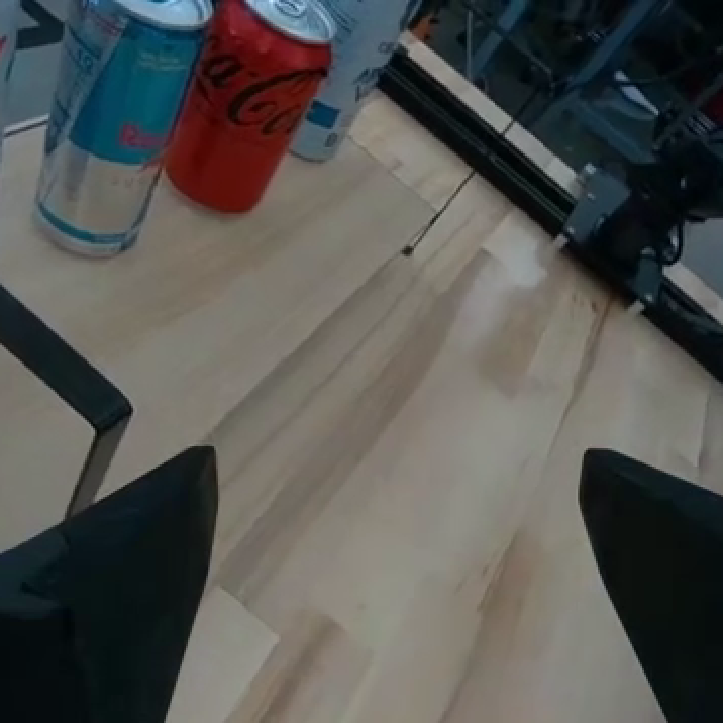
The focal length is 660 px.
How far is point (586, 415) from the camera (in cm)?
55.0
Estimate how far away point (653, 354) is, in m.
0.668
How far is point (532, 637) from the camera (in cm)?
39.2
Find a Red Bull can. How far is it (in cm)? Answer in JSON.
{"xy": [132, 41], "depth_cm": 24.7}
